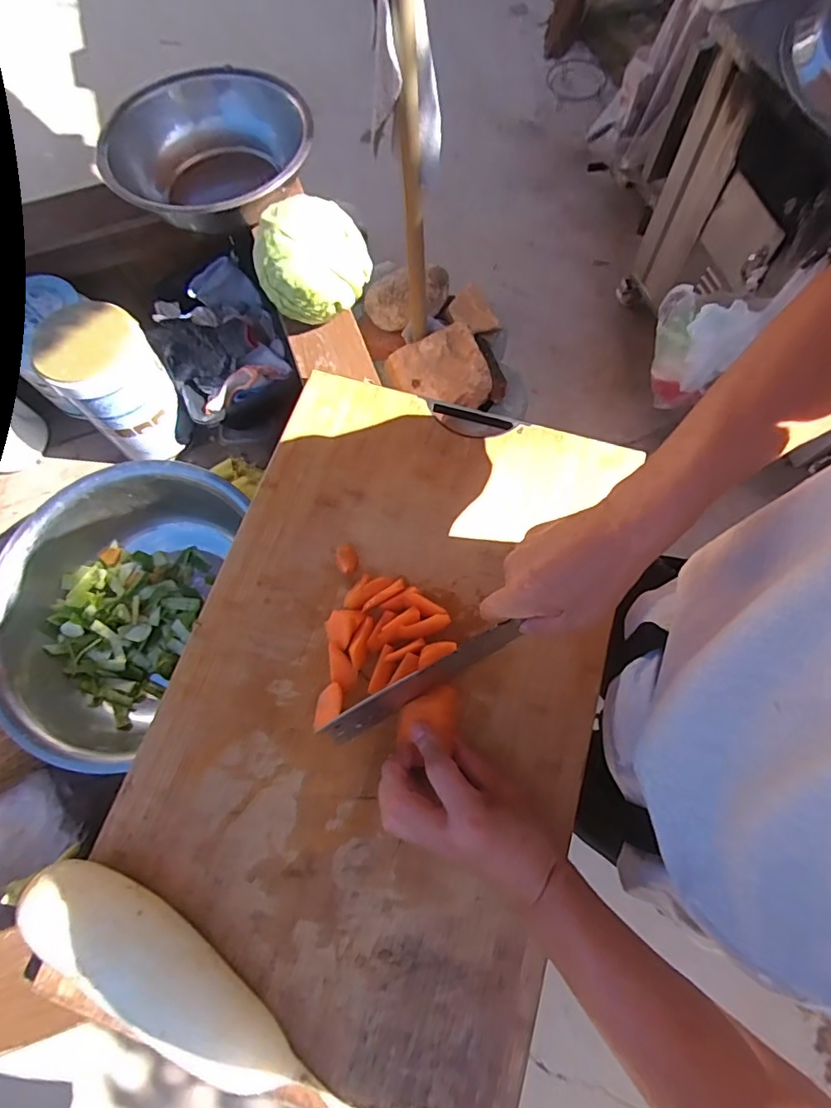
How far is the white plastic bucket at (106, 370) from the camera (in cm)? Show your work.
Opposite edges: (43, 322), (183, 449)
Actual span ≈ 25.1 cm
Span in pixels = √((183 - 43)² + (449 - 322)²) = 189 px
Focal length ≈ 520 px
Depth = focal length × actual span / span in pixels = 520 × 25.1 / 189 = 69.1 cm
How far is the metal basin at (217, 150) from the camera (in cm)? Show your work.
Opposite edges: (96, 146), (311, 146)
Actual span ≈ 26.6 cm
Span in pixels = 311 - 96 = 215 px
Depth = focal length × actual span / span in pixels = 520 × 26.6 / 215 = 64.3 cm
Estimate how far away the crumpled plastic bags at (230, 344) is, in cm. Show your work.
Opposite edges: (190, 278), (264, 422)
Actual span ≈ 23.3 cm
Span in pixels = √((264 - 190)² + (422 - 278)²) = 162 px
Depth = focal length × actual span / span in pixels = 520 × 23.3 / 162 = 74.8 cm
